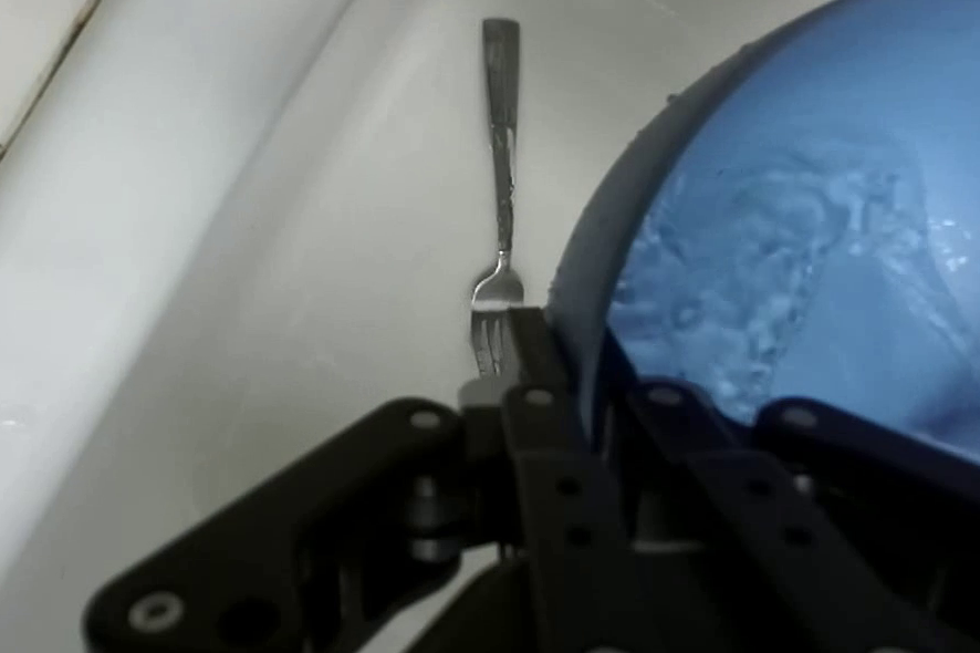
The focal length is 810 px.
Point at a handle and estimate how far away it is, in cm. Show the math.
Location: (500, 29)
Opposite edges: (501, 19), (501, 260)
Size in the image = 260 - 19 = 241 px
Actual size ~ 11.7 cm
Distance = focal length * actual size / size in the image = 810 * 11.7 / 241 = 39.3 cm
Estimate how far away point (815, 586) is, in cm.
7.9
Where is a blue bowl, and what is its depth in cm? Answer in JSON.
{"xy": [844, 236], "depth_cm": 18.9}
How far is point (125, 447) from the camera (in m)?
0.332
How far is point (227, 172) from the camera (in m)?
0.190
